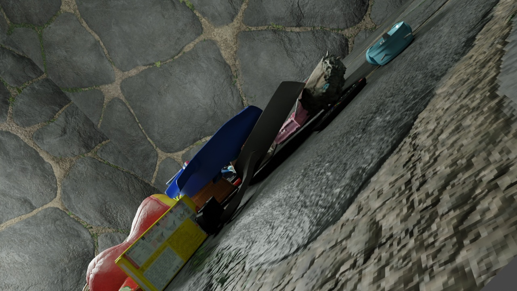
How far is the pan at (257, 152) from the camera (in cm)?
67.6
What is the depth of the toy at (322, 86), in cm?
77.3
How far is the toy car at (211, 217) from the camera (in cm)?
57.7
